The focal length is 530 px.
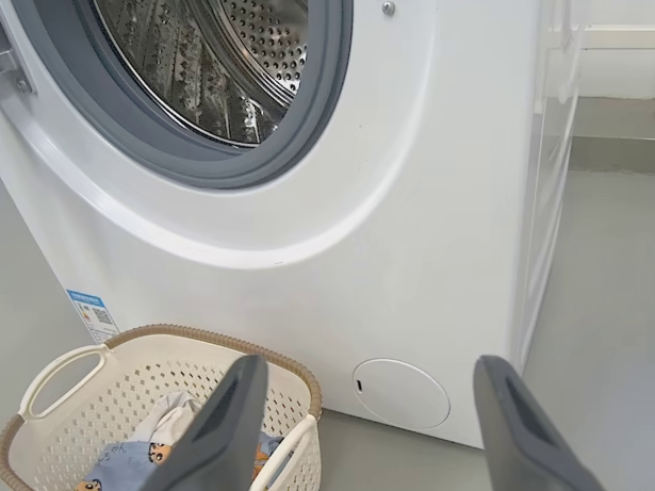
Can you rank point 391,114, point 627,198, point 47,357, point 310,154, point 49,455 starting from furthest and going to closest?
point 627,198
point 47,357
point 49,455
point 310,154
point 391,114

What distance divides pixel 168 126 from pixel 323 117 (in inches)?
8.39

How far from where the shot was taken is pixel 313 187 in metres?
0.45

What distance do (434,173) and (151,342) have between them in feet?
1.26

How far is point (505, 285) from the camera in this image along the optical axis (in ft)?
1.30

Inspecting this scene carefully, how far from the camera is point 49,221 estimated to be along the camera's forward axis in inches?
24.57

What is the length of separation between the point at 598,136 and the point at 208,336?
0.84 metres

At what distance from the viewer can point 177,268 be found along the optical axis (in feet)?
1.85

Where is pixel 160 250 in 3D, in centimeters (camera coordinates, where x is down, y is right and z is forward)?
(0.7, -17.4, 56.0)

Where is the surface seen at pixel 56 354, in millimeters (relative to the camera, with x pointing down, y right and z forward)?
(163, -405, 795)

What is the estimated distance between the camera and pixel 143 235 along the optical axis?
0.56 metres

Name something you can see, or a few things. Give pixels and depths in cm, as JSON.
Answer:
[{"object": "steel drum", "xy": [205, 21], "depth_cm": 71.6}, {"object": "basket", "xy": [23, 458], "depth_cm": 48.5}]

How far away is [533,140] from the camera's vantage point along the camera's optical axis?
33.7cm

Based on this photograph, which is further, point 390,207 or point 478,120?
point 390,207

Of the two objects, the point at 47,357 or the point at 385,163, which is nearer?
the point at 385,163

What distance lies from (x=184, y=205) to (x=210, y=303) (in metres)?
0.11

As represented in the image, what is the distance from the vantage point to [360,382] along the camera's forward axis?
1.782 ft

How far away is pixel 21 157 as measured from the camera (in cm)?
57.6
